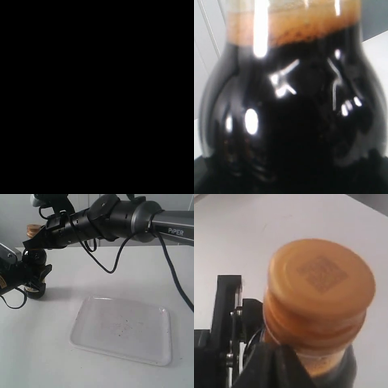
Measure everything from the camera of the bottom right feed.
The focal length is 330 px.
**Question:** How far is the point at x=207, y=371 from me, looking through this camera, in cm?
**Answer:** 18.2 cm

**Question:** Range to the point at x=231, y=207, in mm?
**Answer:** 556 mm

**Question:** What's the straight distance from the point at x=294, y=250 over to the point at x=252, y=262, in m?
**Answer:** 0.348 m

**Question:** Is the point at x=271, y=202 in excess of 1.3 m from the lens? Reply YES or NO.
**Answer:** NO

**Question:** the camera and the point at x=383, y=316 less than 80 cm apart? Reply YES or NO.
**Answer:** YES

